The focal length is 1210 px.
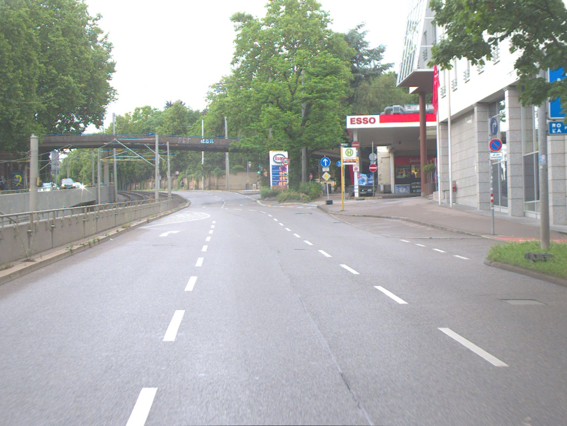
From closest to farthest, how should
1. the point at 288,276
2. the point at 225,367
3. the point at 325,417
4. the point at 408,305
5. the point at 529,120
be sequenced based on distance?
the point at 325,417 < the point at 225,367 < the point at 408,305 < the point at 288,276 < the point at 529,120

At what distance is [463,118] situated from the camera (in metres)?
65.5

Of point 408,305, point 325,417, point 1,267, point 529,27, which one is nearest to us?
point 325,417

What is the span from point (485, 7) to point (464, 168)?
45760mm

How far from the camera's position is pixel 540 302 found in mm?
16241

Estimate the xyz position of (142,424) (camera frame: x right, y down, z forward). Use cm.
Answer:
(-91, 136, 787)

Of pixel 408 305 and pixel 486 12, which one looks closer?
pixel 408 305

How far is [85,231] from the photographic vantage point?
33.2 meters

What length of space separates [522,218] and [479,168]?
52.9 ft

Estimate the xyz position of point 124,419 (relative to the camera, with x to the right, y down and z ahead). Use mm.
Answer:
(-1040, 1343, 7963)

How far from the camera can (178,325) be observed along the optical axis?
43.7 ft

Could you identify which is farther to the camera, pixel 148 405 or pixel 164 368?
pixel 164 368

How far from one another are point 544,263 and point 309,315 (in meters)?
8.62

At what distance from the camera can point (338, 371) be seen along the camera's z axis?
10.1m

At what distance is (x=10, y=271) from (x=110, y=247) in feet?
32.5

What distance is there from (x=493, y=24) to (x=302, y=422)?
1368 centimetres

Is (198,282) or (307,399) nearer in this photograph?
(307,399)

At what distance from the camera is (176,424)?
784cm

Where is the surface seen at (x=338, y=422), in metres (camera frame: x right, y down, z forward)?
(0.36, 1.34, 7.83)

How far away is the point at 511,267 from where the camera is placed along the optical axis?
77.0 feet

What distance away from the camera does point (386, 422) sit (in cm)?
801

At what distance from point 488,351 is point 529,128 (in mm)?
39878

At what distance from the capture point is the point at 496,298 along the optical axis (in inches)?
667
